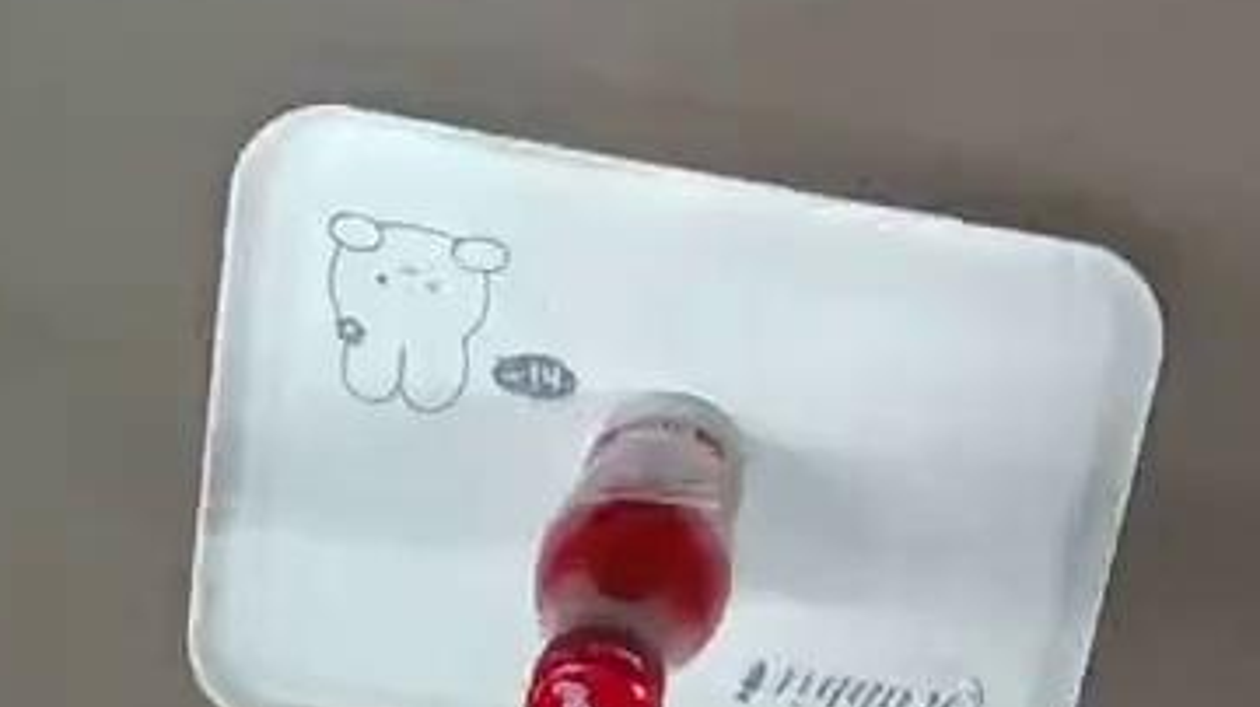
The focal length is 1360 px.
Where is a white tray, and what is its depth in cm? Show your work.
Pixel: (393, 656)
Endpoints: (210, 406), (1110, 563)
Size in the image = sqrt((1110 - 210)**2 + (563 - 406)**2) = 914 px
True size ~ 31.4 cm
Depth = focal length * true size / size in the image = 1360 * 31.4 / 914 = 46.7 cm
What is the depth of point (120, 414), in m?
0.463
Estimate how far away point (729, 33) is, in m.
0.439
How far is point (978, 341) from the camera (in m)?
0.456
